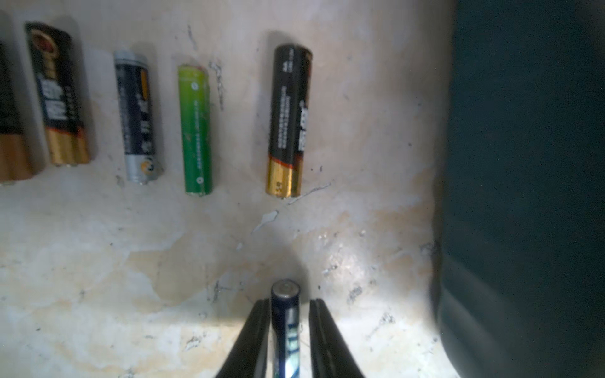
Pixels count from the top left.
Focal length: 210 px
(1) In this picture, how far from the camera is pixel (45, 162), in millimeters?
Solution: 85 millimeters
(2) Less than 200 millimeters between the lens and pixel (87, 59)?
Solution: yes
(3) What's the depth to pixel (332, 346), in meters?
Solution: 0.067 meters
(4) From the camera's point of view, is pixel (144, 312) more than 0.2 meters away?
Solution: no
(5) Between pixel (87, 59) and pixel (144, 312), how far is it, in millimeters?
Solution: 101 millimeters
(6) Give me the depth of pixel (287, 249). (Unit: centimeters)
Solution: 9.6 centimeters
